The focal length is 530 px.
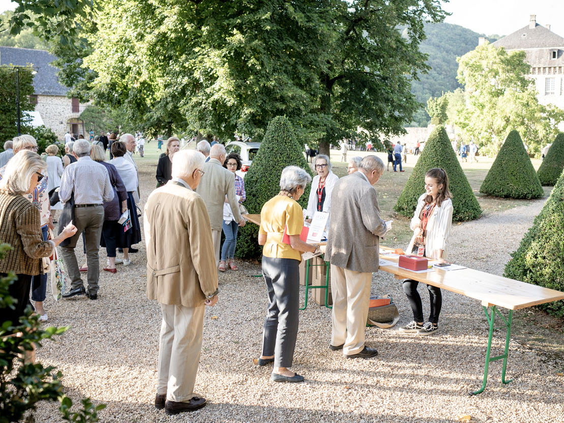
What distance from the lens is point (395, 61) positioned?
18.9m

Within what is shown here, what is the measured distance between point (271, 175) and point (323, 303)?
8.95 ft

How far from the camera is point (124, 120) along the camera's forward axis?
22.7 m

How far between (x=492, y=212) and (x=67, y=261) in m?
11.8

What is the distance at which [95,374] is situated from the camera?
4861 mm

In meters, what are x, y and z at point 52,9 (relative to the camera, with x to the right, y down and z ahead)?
(-2.54, -2.23, 6.05)

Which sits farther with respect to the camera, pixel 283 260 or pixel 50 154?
pixel 50 154

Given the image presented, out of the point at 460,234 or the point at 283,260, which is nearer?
the point at 283,260

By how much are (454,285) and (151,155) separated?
120 feet

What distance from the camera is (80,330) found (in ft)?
19.5

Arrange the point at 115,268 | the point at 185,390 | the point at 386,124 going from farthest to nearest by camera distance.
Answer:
the point at 386,124
the point at 115,268
the point at 185,390

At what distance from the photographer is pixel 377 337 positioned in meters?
5.71

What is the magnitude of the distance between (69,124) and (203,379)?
5189 cm

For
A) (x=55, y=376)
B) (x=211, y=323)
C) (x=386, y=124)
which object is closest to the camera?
(x=55, y=376)

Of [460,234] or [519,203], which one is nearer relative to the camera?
[460,234]

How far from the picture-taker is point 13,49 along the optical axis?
4991 centimetres

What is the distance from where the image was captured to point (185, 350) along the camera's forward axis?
401cm

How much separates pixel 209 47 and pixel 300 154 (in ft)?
25.0

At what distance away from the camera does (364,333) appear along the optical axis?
5.35m

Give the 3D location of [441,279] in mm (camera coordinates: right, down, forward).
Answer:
(1514, 643, 4958)

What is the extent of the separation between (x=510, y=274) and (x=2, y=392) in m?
6.15

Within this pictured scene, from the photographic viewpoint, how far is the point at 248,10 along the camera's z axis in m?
15.1

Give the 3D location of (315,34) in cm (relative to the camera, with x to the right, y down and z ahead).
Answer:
(99, -525, 1572)
